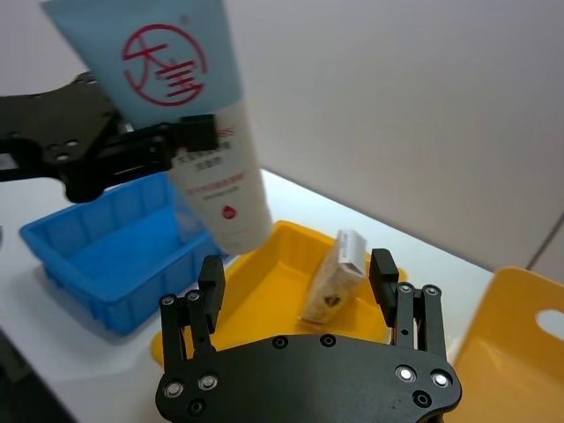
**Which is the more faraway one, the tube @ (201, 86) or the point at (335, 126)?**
The farther one is the point at (335, 126).

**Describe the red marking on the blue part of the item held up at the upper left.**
Red characters inside a circle.

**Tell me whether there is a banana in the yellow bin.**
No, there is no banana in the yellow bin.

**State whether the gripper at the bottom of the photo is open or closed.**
It is open.

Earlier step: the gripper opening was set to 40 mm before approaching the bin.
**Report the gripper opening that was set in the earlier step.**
The gripper opening was set to 40 mm.

